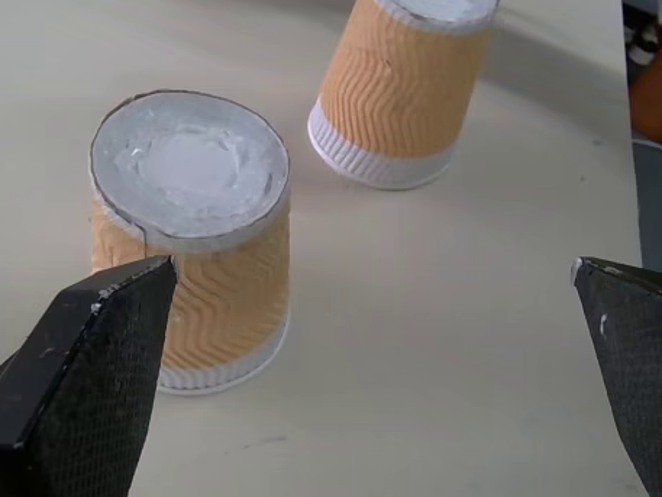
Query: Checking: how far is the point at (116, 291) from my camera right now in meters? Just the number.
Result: 0.077
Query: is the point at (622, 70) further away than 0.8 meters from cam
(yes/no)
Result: No
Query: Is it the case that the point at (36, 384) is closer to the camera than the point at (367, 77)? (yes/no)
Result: Yes
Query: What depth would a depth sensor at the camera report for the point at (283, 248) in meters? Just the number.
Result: 0.173
